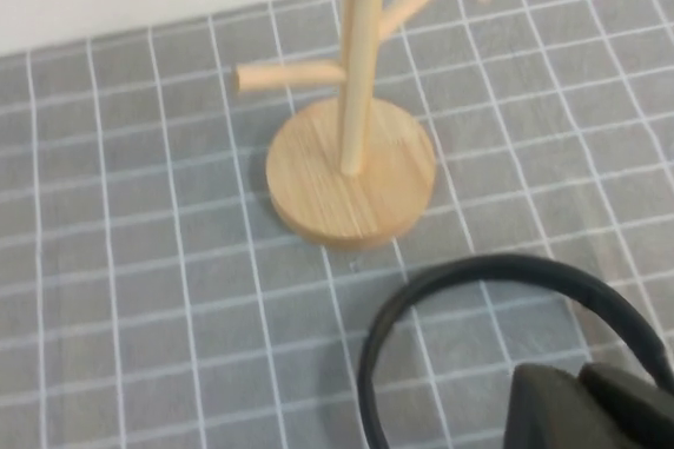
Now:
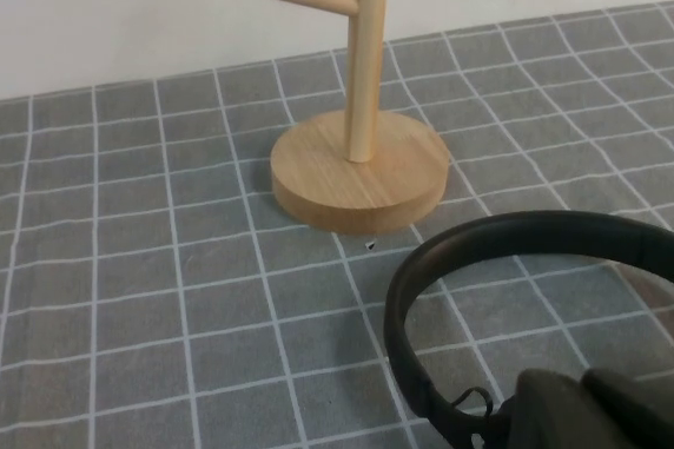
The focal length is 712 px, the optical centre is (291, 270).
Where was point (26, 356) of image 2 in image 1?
[64, 378]
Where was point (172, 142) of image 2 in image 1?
[172, 121]
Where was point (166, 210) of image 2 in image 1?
[171, 214]
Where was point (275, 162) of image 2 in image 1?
[270, 170]
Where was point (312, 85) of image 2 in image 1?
[311, 39]
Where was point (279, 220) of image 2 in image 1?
[275, 230]
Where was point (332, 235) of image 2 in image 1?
[322, 249]
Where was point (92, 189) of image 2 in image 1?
[101, 184]
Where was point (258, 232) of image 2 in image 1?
[255, 247]
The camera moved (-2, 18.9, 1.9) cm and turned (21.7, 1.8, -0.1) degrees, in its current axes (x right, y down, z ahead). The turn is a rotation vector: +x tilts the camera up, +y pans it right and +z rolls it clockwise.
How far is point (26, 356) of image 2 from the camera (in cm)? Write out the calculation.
Same point in image 1: (64, 378)
Lens distortion: small
With the camera's turn undone = (64, 378) rotated by (-21.7, -1.8, 0.1) degrees = (3, 689)
Parallax in y = 689 - 356 = 333 px
Pixels from centre = 689 - 270 = 419 px
Depth = (focal length * move down - pixels from centre * move ahead) / parallax = (712 * 18.9 - 419 * 1.9) / 333 = (13456.8 - 796.1) / 333 = 12660.7 / 333 = 38.0 cm
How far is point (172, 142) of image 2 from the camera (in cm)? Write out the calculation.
Same point in image 1: (172, 121)
Lens distortion: small
With the camera's turn undone = (172, 121) rotated by (-21.7, -1.8, 0.1) degrees = (150, 394)
Parallax in y = 394 - 142 = 252 px
Pixels from centre = 394 - 270 = 124 px
Depth = (focal length * move down - pixels from centre * move ahead) / parallax = (712 * 18.9 - 124 * 1.9) / 252 = (13456.8 - 235.6) / 252 = 13221.2 / 252 = 52.5 cm
